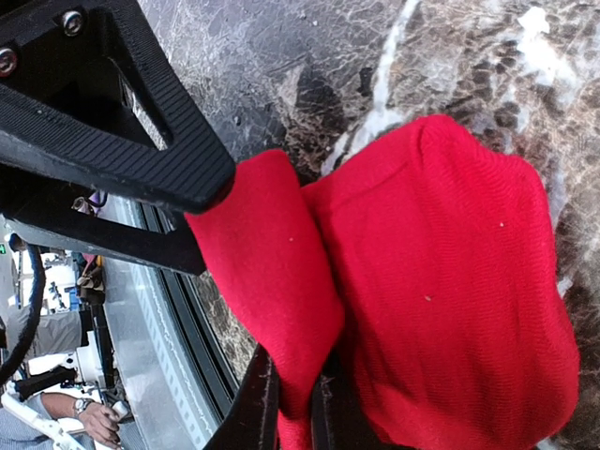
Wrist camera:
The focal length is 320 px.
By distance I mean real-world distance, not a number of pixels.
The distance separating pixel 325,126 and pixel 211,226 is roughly 2 in.
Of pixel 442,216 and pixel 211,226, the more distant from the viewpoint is pixel 211,226.
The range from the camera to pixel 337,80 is 3 in.
